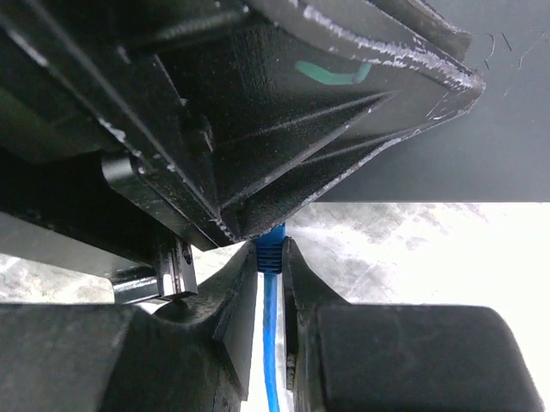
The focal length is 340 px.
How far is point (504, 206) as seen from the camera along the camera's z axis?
0.475 feet

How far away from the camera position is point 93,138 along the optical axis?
0.128 feet

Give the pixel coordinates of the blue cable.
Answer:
(271, 343)

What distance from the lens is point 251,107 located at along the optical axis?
0.06 meters

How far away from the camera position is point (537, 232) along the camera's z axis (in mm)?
147

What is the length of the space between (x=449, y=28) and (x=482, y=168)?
4.9 centimetres

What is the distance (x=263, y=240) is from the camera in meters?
0.14

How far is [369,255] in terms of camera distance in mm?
158

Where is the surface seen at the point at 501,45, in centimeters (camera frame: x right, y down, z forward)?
(6.7, -4.8, 10.2)

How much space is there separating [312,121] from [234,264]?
0.06 metres

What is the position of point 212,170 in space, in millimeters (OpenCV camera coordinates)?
(-15, -7, 72)

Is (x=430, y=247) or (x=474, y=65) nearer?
(x=474, y=65)

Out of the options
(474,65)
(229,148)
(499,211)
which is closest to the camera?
(229,148)

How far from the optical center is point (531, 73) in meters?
0.10

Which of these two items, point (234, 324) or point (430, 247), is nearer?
point (234, 324)

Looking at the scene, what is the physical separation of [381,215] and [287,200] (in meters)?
0.07

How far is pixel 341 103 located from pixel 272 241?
0.08m

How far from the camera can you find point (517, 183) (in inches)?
4.52
